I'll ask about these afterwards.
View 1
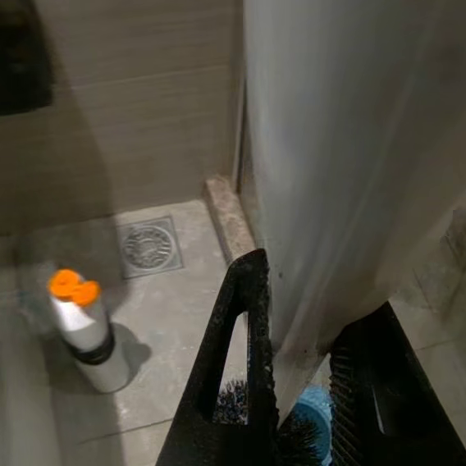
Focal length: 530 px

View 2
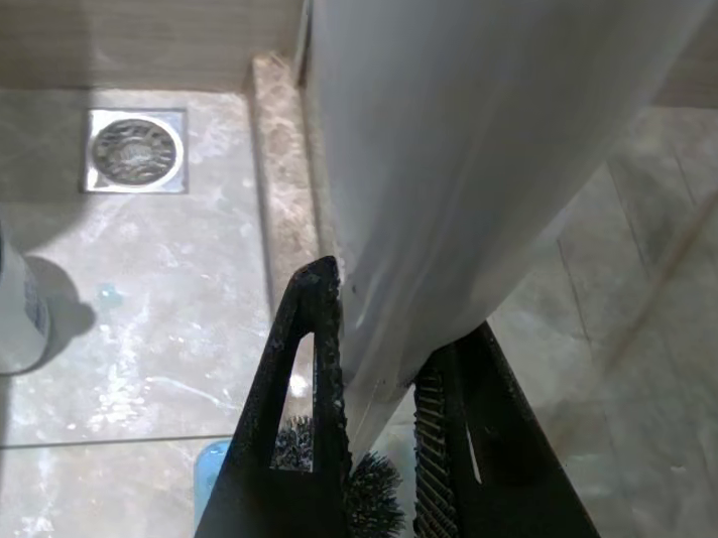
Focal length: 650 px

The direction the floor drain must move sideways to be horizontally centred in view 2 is right.
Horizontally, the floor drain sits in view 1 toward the left.
